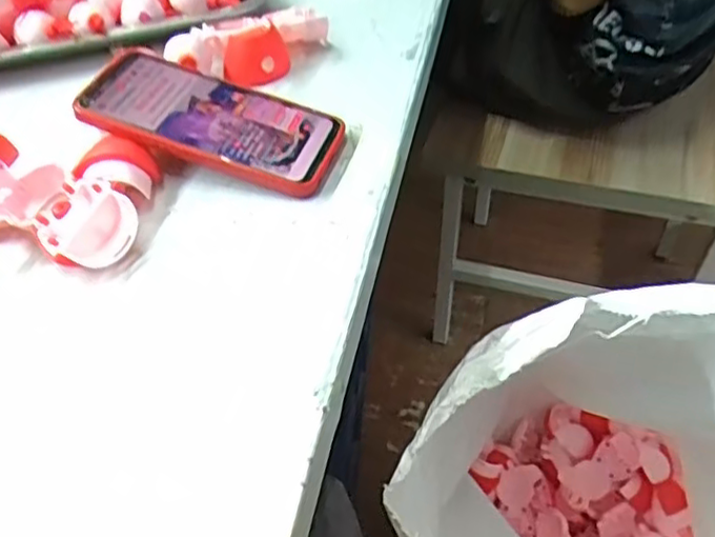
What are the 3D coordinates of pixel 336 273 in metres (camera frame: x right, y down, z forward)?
(-0.011, 0.003, 0.385)

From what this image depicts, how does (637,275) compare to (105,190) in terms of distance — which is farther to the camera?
(637,275)

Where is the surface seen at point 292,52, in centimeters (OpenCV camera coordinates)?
(-5.1, -16.9, 53.8)

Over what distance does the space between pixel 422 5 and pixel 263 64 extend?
163mm

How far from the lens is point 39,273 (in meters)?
0.41

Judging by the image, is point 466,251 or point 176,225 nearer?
point 176,225

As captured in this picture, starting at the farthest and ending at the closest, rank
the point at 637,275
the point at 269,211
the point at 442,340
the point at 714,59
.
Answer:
the point at 637,275 > the point at 442,340 > the point at 714,59 > the point at 269,211

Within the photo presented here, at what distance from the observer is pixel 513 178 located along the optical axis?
2.930ft

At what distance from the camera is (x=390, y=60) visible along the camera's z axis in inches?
21.45

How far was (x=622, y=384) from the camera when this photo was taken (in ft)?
2.27

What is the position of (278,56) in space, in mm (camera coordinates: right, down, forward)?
(-60, -160, 519)

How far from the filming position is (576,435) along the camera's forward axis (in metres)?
0.88

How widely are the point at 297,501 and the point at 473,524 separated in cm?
51.8

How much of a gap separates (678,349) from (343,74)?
392 mm

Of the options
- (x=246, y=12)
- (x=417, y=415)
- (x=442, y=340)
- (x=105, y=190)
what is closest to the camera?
(x=105, y=190)

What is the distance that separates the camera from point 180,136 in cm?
43.0

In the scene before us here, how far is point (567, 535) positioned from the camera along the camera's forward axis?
0.86m

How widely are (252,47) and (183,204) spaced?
149mm

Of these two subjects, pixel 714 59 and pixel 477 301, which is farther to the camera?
pixel 477 301

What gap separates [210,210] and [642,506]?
67.8cm

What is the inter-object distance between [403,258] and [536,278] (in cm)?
29.9

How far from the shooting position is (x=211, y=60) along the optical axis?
52.5 cm

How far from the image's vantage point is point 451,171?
3.097ft
